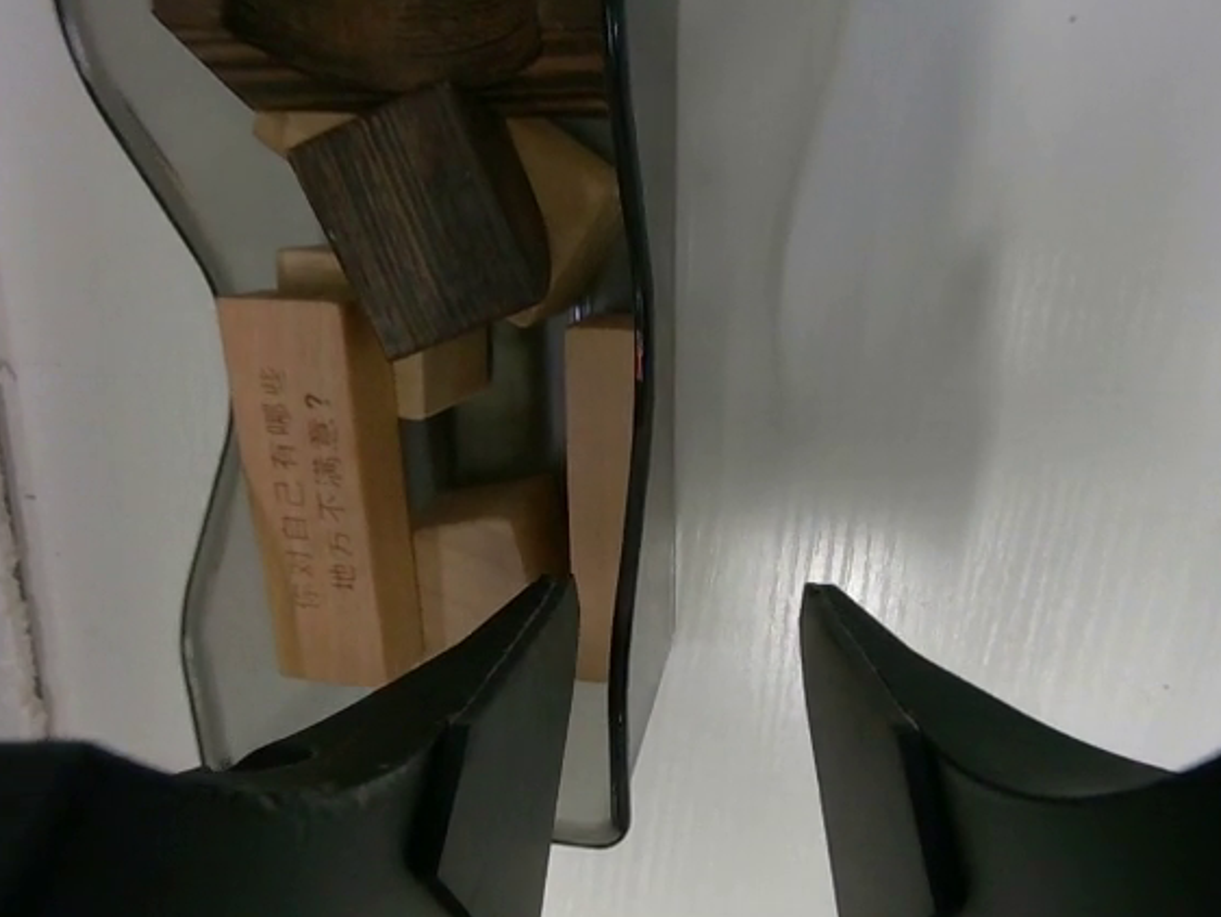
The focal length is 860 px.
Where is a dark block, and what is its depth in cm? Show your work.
Pixel: (416, 185)
Edge pixels: (381, 107), (480, 322)
Size in the image = sqrt((480 - 381)**2 + (322 - 107)**2) = 237 px
Real size ~ 3.3 cm
Depth = focal length * real size / size in the image = 860 * 3.3 / 237 = 12.0 cm
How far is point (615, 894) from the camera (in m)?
0.228
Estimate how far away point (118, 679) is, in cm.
23.0
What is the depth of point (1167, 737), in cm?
19.1
